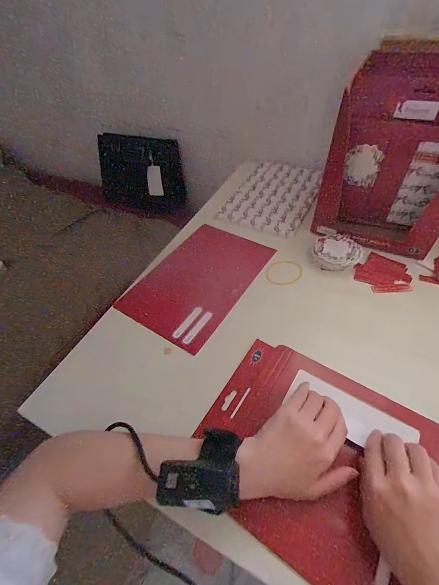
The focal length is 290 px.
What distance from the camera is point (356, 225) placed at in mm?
525

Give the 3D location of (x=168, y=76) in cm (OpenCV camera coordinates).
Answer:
(-10.3, -43.2, 57.6)

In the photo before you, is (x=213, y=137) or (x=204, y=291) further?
(x=213, y=137)

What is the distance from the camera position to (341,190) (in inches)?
20.00

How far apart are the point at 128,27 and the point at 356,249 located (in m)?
0.529

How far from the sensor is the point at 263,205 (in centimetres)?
62.6

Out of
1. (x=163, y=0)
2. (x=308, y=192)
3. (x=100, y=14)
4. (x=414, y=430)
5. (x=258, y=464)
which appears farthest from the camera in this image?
(x=308, y=192)

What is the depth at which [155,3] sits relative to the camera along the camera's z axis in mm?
486

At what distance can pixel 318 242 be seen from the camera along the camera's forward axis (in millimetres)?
510

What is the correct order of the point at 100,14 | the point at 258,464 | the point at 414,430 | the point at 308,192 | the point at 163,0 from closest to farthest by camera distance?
the point at 258,464
the point at 414,430
the point at 100,14
the point at 163,0
the point at 308,192

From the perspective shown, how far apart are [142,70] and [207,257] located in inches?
14.57

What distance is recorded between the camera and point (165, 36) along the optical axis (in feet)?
1.740

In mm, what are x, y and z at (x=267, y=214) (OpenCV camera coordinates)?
(100, -163, 604)

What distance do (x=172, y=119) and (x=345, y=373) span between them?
2.011ft

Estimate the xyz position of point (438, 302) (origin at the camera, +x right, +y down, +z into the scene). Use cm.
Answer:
(34.0, 1.6, 44.6)

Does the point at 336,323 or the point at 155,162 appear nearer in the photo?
the point at 336,323

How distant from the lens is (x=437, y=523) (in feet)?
0.759

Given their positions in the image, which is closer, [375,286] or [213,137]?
[375,286]

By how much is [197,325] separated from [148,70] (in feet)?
1.603

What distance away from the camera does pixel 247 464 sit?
0.898 ft

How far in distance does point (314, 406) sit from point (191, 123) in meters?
0.645

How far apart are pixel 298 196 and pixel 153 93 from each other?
1.196 ft

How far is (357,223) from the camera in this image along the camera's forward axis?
1.717 ft
